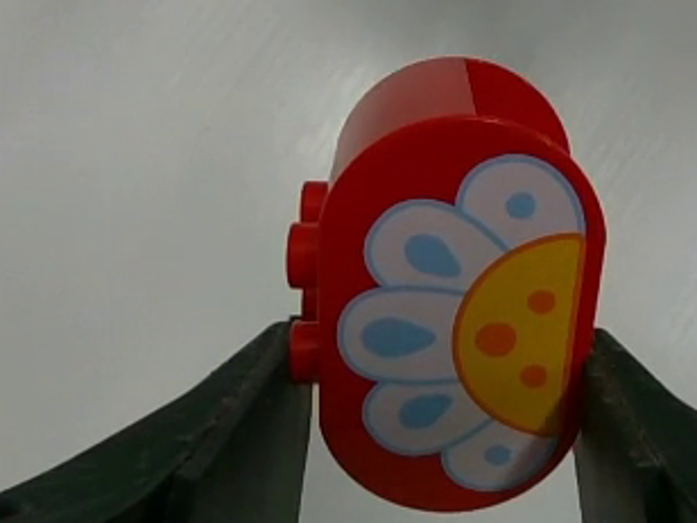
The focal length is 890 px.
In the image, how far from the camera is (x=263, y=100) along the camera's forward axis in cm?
34.0

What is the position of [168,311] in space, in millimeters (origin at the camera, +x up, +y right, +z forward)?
(-18, -64, 338)

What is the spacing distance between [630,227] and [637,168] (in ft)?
0.078

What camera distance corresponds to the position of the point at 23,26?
339 mm

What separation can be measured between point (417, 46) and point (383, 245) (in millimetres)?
240

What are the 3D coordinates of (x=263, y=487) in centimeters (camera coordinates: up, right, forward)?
(-2.9, -1.0, 11.6)

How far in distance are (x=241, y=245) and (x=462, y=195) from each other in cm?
23.2

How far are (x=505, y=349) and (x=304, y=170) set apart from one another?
0.742 feet

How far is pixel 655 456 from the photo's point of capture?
8.5 cm

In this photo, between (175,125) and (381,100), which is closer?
(381,100)

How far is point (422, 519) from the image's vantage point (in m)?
0.337

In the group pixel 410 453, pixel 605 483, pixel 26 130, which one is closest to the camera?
pixel 605 483

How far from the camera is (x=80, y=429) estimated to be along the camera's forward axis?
337mm

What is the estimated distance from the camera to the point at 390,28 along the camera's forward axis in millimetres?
341

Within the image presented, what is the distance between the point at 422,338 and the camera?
0.122 metres

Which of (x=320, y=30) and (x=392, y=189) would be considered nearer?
(x=392, y=189)

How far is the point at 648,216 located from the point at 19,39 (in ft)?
0.806

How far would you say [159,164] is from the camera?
339 millimetres

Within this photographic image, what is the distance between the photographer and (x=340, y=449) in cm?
13.2

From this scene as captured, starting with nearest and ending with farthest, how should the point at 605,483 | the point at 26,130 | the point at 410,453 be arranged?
the point at 605,483 → the point at 410,453 → the point at 26,130

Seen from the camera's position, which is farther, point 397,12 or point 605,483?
point 397,12

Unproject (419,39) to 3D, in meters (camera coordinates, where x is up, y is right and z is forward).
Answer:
(0.086, 0.028, 0.341)

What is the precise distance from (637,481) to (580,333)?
0.038 meters
